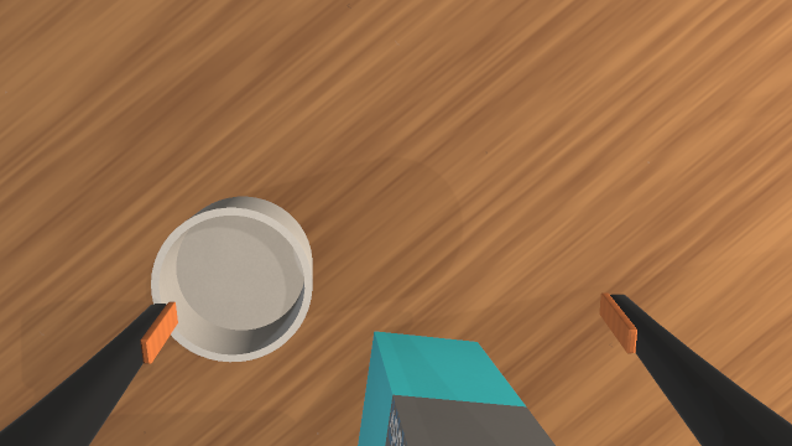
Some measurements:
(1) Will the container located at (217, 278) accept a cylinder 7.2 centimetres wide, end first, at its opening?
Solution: No.
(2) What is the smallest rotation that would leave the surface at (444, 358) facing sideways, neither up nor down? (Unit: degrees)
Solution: 0 deg.
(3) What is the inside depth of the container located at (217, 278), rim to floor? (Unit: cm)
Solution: 2.5 centimetres.
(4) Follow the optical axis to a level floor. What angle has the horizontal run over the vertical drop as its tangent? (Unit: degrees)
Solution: 11 deg.
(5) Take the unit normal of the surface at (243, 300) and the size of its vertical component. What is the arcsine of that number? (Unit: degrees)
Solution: 90 deg.
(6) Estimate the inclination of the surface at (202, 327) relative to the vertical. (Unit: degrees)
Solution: 0 deg.
